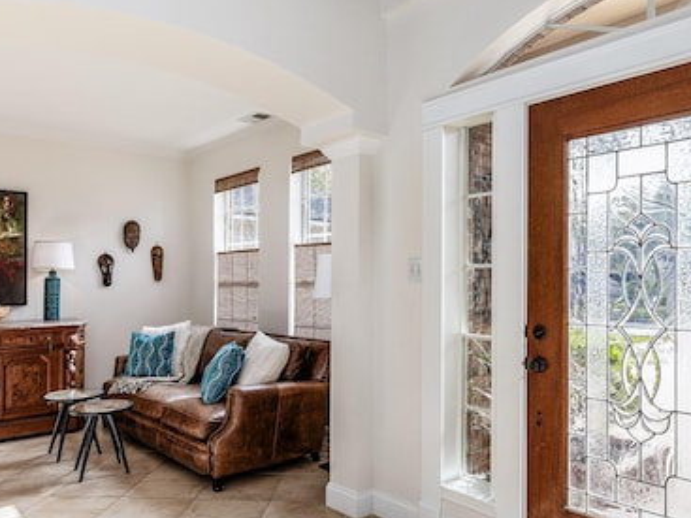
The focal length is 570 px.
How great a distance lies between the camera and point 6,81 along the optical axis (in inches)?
179

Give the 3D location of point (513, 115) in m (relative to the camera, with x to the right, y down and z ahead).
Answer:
(0.75, -0.63, 2.59)

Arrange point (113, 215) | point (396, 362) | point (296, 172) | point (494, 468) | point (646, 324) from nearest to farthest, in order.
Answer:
point (646, 324), point (494, 468), point (396, 362), point (296, 172), point (113, 215)

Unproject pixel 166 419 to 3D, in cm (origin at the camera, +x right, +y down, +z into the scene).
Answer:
(-129, 116, 410)

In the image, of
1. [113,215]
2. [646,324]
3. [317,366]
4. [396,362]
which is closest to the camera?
[646,324]

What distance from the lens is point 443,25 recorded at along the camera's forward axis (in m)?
2.97

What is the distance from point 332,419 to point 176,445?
4.27 feet

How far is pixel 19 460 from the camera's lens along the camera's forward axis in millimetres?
4303

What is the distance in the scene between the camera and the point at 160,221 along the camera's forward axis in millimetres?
6499

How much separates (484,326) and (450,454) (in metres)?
0.69

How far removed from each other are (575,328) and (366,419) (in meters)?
1.38

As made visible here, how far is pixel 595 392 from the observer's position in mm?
2268

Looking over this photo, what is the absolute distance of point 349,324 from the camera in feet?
10.9

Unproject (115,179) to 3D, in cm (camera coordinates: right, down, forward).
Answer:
(-242, -82, 622)

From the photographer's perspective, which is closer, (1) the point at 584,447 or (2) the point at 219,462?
(1) the point at 584,447

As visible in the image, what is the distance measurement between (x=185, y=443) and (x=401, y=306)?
1888mm

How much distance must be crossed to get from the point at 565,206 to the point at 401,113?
3.74 feet

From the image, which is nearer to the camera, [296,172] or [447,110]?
[447,110]

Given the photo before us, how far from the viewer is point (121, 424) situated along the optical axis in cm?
485

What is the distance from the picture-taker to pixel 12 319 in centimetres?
553

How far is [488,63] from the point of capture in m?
2.84

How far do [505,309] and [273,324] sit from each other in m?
3.06

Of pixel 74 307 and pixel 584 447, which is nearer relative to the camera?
pixel 584 447
